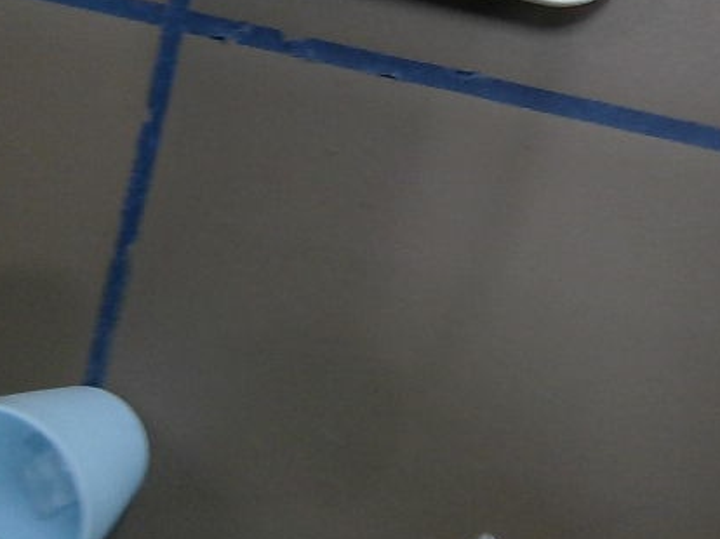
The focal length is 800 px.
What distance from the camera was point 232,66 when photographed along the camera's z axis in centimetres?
35.6

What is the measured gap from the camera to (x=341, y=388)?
35.6cm

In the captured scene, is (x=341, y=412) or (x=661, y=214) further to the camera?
(x=341, y=412)

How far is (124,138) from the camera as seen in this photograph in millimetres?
364

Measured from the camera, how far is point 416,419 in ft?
1.16

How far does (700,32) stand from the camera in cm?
32.7

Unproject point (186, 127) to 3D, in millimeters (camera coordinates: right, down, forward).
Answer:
(-76, -63, 361)

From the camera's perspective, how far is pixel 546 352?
0.34 m

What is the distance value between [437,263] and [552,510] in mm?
117

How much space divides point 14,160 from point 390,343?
188 millimetres

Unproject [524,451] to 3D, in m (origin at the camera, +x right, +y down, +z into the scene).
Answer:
(0.071, 0.078, 0.347)

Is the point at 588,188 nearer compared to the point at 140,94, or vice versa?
the point at 588,188

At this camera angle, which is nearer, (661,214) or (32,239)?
(661,214)

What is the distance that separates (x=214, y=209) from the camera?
1.183ft

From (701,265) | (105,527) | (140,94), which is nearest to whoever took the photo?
(105,527)

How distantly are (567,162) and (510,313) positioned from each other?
0.229 feet

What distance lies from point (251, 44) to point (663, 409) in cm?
23.8

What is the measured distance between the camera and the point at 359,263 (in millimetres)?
353

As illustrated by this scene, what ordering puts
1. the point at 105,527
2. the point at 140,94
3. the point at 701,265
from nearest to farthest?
the point at 105,527, the point at 701,265, the point at 140,94

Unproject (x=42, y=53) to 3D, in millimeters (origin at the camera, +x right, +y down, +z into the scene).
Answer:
(-142, -97, 368)

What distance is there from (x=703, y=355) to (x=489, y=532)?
0.12 m

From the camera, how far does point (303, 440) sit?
0.36 m

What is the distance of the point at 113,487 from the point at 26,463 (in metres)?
0.04
